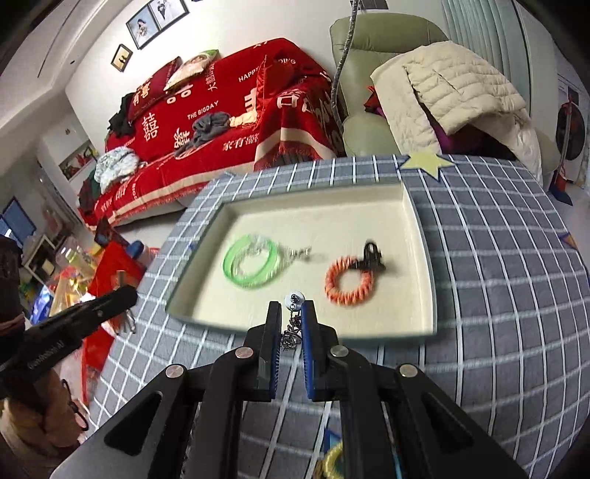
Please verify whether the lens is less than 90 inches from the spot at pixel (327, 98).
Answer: yes
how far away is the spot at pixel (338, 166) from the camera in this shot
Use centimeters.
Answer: About 39.5 centimeters.
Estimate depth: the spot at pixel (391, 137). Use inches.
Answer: 21.2 inches or so.
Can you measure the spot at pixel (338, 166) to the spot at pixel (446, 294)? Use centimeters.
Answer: 29.8 centimeters or so.
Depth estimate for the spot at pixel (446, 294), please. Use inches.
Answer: Approximately 7.4 inches.
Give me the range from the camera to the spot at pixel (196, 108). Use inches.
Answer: Approximately 53.8 inches.
